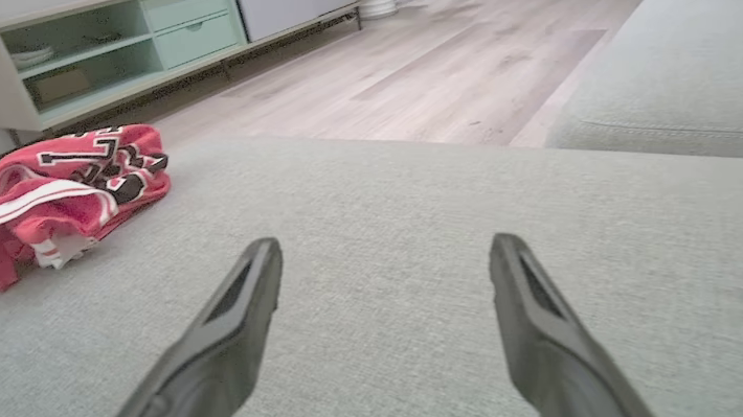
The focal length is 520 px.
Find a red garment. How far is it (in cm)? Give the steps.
Position in the image: (68, 186)
Edges: (20, 149), (86, 248)
Span in the image = √((86 - 20)² + (248 - 149)²) = 119 px
Real span ≈ 9.1 cm
Distance from the camera = focal length × real span / span in the image = 520 × 9.1 / 119 = 39.8 cm
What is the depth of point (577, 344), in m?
0.078
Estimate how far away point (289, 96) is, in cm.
211.1
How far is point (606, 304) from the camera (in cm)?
23.7
